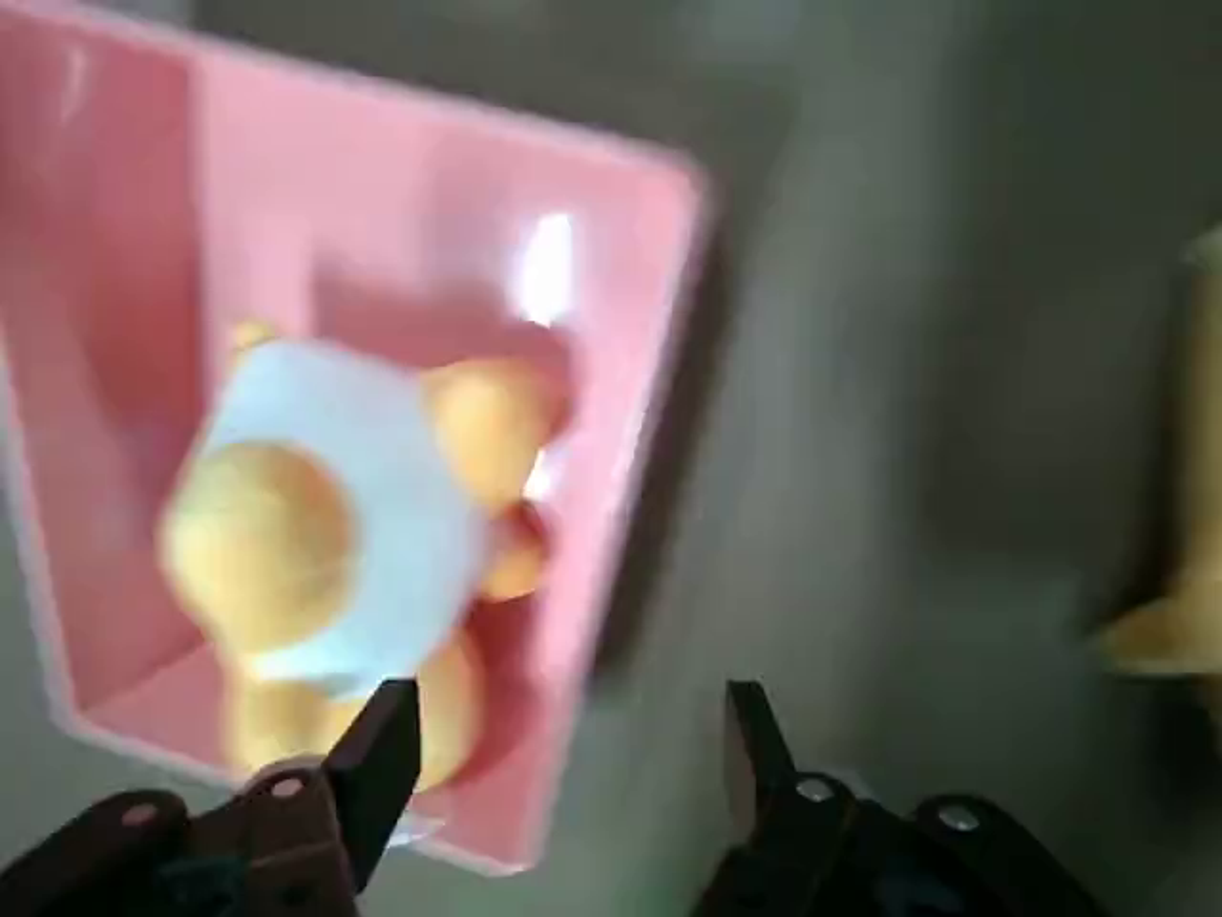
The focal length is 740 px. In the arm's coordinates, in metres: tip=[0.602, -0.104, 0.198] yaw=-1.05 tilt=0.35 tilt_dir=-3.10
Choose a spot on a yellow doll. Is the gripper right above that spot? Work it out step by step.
Yellow doll: pixel (333, 547)
Spot straight below the gripper: (675, 400)
Offset right in the image: about -0.104 m
Offset up in the image: about -0.019 m
Image right, in the arm's axes = (cos(yaw), sin(yaw)) = (cos(-1.05), sin(-1.05)) = (0.498, -0.867)
Image up, in the arm's axes = (-sin(yaw), cos(yaw)) = (0.867, 0.498)
Move = offset right * image right + offset up * image up = -0.104 * (0.498, -0.867) + (-0.019) * (0.867, 0.498) = (-0.068, 0.081) m
Goal = tip + move = (0.602, -0.104) + (-0.068, 0.081) = (0.534, -0.023) m
Length of the move = sqrt((-0.068)^2 + 0.081^2) = 0.106 m
Lined up (within 0.02 m)? 0.106 >= 0.02, so no
